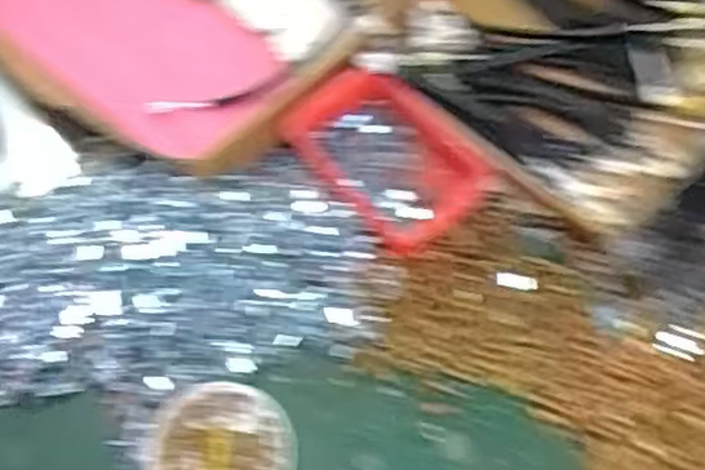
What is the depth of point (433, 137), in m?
0.66
